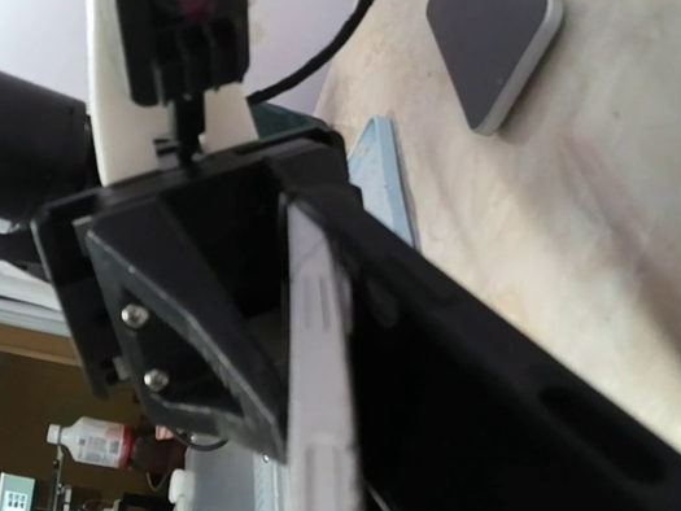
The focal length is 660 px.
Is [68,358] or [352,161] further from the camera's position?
[68,358]

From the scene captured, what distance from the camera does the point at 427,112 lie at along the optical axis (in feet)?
1.237

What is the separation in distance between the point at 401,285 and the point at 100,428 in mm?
1039

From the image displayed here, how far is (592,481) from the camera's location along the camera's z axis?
68 mm

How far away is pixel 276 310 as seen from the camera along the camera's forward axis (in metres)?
0.206

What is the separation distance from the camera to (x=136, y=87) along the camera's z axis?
0.548 ft

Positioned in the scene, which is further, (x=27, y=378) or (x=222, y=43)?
(x=27, y=378)

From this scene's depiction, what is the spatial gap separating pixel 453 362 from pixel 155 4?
0.377ft

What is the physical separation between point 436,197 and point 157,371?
205mm

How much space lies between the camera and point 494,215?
28.1cm

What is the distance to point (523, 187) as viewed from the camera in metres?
0.263

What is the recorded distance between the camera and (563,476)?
72mm

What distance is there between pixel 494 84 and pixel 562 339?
0.388 ft

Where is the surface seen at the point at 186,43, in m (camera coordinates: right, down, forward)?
(-0.040, -0.055, 0.165)

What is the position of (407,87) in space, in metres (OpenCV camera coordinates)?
(0.044, -0.108, 0.417)

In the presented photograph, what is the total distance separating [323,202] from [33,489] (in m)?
3.955

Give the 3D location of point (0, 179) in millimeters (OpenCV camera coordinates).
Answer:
(-122, -27, 219)

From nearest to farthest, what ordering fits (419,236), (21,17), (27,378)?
(419,236)
(21,17)
(27,378)

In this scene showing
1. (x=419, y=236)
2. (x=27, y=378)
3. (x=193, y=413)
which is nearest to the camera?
(x=193, y=413)

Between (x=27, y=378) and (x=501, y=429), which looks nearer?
(x=501, y=429)

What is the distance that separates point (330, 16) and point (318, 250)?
1.880 ft

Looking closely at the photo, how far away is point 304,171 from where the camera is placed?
0.180 meters

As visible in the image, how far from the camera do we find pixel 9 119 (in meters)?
0.218
